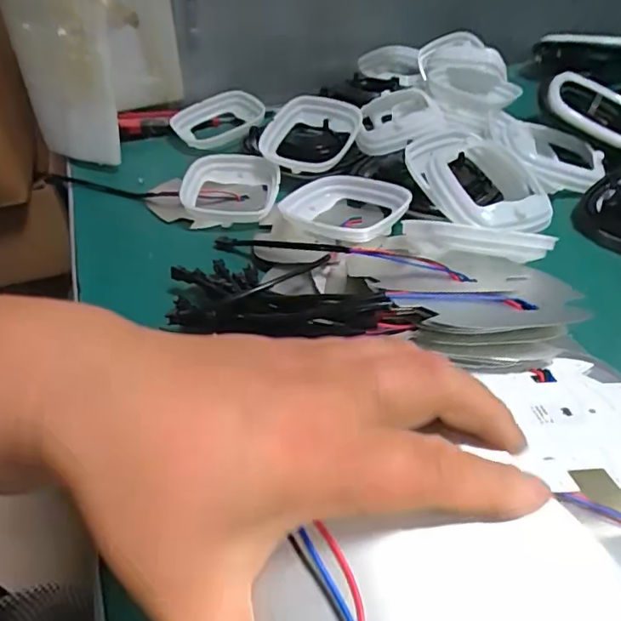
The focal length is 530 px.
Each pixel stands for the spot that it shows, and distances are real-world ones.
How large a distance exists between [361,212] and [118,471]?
37.3 cm

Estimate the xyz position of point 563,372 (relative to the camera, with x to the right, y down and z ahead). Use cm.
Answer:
(14.8, 3.6, 31.1)

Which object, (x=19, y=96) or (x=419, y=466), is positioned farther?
(x=19, y=96)

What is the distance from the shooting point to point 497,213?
40.6 cm

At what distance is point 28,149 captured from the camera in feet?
4.010

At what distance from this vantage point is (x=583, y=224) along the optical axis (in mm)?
450

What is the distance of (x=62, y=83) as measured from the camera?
59.8 cm

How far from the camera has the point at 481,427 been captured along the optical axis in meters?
0.185

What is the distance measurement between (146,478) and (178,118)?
0.573 meters

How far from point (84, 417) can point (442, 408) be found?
0.369 ft

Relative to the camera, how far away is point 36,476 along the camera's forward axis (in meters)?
0.176

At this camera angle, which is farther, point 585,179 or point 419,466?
point 585,179

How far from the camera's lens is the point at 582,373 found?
31.2 cm

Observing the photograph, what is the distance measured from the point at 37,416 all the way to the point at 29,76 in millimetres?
605

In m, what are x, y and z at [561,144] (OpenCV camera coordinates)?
(0.257, -0.171, 0.544)

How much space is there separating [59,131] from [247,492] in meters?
0.646

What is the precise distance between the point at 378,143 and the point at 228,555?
443 millimetres

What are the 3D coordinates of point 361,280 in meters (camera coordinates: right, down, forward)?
(0.035, -0.021, 0.362)

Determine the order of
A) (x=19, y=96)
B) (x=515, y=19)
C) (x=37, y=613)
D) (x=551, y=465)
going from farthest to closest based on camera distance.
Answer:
1. (x=19, y=96)
2. (x=515, y=19)
3. (x=37, y=613)
4. (x=551, y=465)

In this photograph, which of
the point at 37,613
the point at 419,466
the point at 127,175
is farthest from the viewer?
the point at 127,175

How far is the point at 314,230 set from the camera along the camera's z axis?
17.59 inches

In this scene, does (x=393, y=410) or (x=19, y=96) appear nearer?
(x=393, y=410)

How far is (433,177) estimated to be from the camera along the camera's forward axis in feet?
1.457
